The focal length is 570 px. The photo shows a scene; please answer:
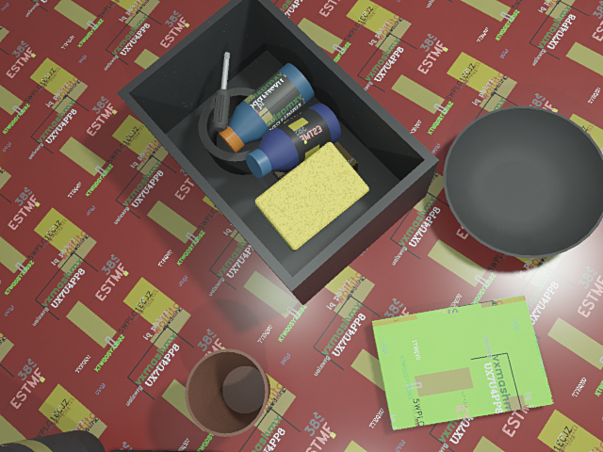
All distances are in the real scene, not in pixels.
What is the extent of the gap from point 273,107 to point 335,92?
3.01 inches

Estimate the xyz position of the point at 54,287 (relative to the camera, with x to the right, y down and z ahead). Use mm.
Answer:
(-309, 77, 707)

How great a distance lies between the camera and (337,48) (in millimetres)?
753

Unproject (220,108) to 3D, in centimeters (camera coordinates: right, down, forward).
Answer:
(-9.1, -13.1, 63.4)

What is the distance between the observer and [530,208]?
0.669m

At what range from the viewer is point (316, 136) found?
633mm

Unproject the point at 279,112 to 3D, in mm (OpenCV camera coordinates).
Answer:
(-25, -128, 639)

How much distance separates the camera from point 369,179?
27.52 inches

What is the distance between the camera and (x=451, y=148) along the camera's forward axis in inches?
25.76

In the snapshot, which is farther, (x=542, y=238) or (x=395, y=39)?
(x=395, y=39)

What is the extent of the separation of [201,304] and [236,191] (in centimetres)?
14.7

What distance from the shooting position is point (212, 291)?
686 millimetres

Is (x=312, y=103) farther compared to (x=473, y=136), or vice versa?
(x=312, y=103)

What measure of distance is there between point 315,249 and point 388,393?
0.186m

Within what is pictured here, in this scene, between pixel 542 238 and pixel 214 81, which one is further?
pixel 214 81

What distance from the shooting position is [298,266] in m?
0.680

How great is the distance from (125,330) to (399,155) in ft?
1.262

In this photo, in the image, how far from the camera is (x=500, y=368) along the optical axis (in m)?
0.613

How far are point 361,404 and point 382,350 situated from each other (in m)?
0.066

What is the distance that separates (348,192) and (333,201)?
0.019 m

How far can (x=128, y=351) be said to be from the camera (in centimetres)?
67.7
